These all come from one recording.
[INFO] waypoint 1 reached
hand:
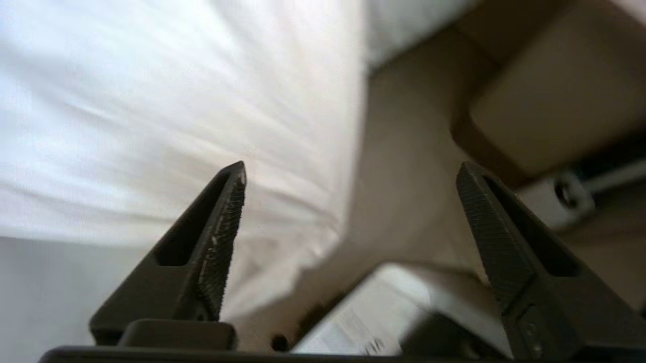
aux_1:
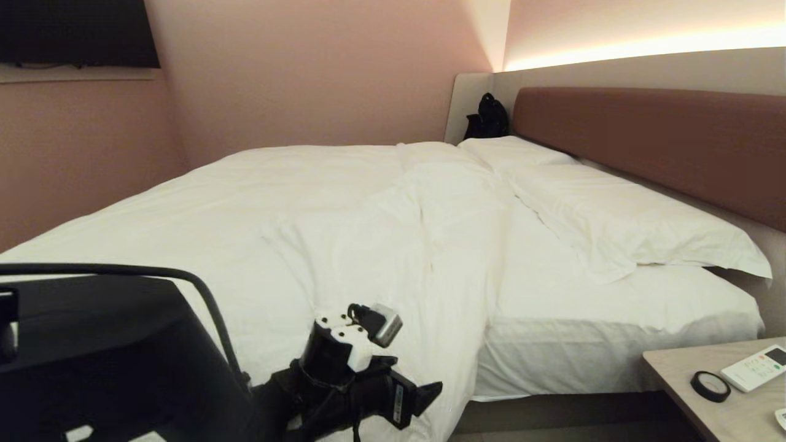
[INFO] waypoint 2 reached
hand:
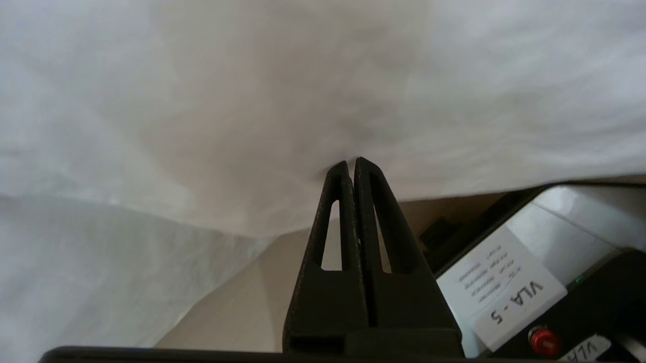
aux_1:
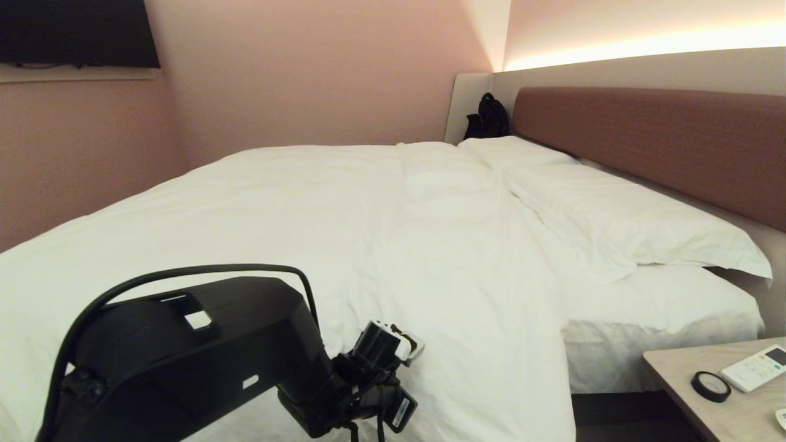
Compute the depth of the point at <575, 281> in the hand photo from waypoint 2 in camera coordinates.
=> 31.7cm
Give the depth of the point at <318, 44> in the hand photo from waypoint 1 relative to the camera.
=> 23.8cm
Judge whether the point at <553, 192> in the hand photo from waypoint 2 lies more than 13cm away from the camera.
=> yes
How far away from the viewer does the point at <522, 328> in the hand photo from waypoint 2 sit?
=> 32.8cm
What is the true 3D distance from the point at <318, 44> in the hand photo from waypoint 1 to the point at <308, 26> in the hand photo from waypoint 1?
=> 1.4cm
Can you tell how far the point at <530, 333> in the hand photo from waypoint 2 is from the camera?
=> 32.6cm
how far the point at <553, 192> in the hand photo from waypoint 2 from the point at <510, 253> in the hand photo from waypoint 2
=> 7.0cm
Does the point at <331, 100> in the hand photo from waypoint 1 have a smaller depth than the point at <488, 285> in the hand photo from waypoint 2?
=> yes
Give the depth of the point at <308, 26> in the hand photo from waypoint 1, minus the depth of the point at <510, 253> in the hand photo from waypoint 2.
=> -9.0cm
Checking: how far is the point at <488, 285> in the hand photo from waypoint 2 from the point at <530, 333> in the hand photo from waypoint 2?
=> 6.4cm
